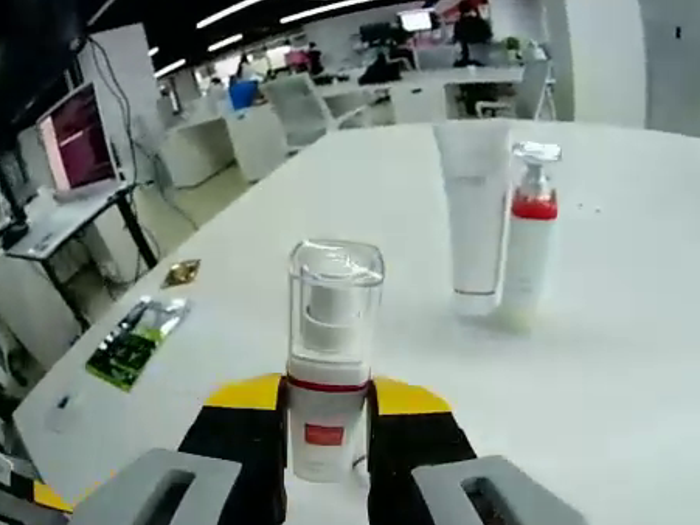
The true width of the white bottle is 26 millimeters.
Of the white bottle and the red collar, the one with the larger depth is the red collar.
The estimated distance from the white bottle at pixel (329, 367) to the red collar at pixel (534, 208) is 194 millimeters.
